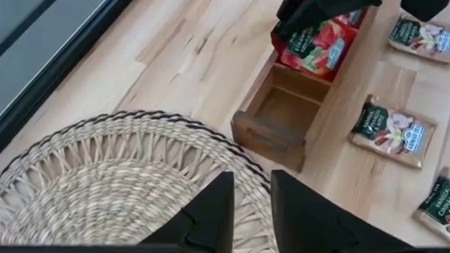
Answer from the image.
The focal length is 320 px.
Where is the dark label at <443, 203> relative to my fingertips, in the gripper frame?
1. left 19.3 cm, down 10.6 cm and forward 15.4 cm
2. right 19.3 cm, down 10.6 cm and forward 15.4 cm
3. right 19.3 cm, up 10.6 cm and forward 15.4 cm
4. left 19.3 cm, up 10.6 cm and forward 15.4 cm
2
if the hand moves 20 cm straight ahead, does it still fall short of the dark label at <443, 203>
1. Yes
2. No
2
